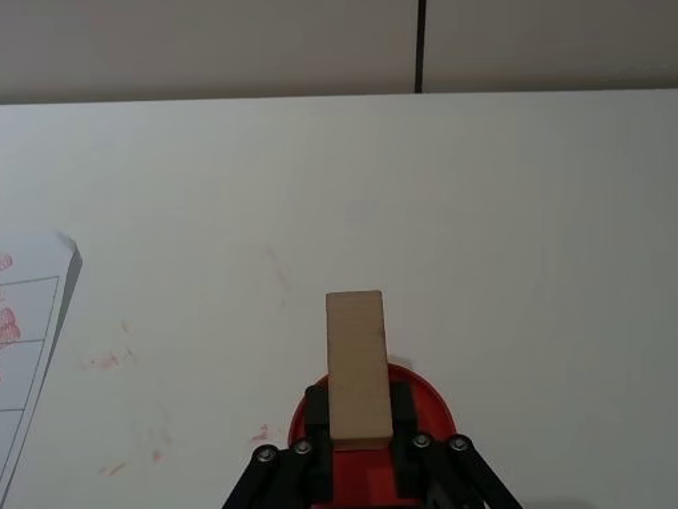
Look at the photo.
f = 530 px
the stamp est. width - 2 cm
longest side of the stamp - 5 cm
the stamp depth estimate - 16 cm
